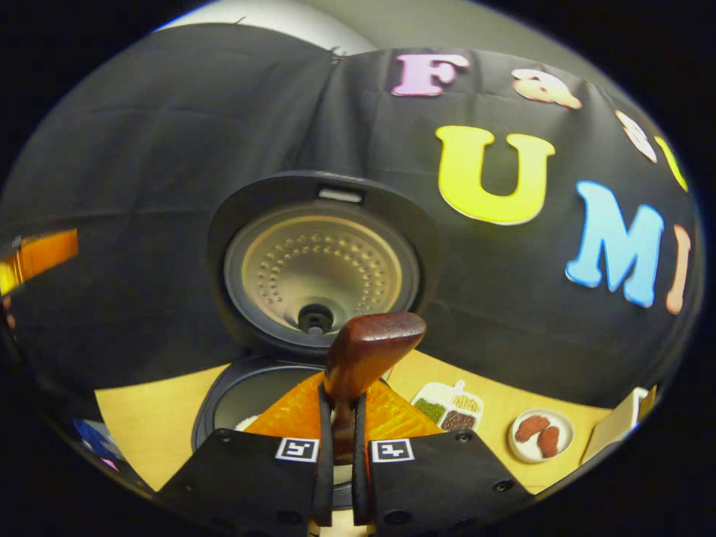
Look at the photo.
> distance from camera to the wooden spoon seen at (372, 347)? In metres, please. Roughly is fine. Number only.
0.08
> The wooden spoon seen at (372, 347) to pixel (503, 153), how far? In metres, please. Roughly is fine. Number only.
0.77
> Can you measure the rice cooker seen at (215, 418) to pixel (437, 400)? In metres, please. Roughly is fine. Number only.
0.44
